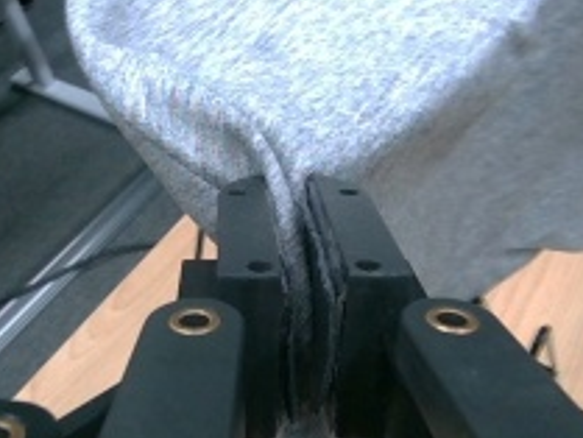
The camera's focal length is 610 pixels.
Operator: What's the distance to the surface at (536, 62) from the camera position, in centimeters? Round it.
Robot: approximately 17 cm
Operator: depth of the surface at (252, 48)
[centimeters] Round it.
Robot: approximately 15 cm
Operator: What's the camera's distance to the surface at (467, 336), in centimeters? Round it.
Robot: approximately 7 cm
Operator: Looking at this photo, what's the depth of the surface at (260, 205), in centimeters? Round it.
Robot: approximately 10 cm
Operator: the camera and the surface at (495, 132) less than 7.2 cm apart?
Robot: no
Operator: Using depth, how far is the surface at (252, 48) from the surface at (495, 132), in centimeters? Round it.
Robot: approximately 7 cm
